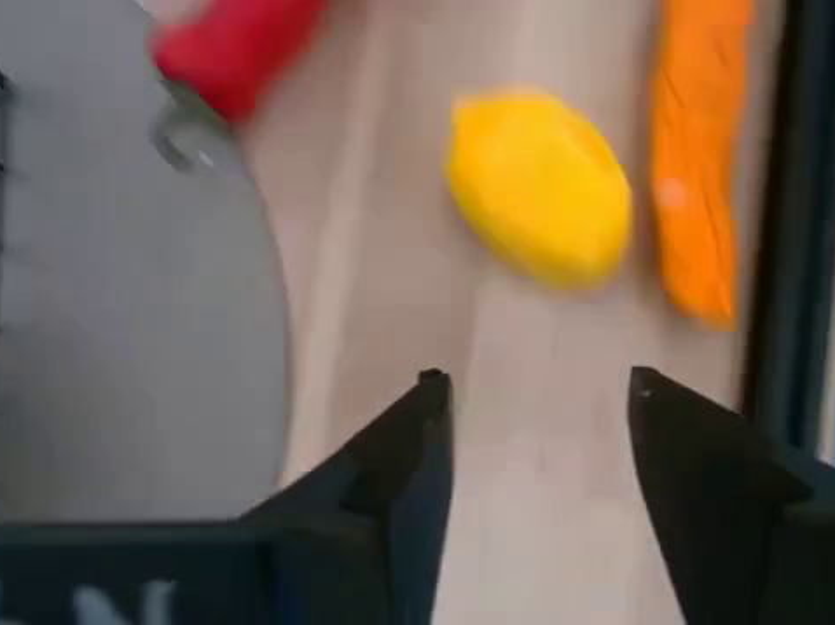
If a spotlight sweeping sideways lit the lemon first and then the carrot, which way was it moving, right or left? Right
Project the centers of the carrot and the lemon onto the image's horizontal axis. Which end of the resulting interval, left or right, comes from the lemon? Left
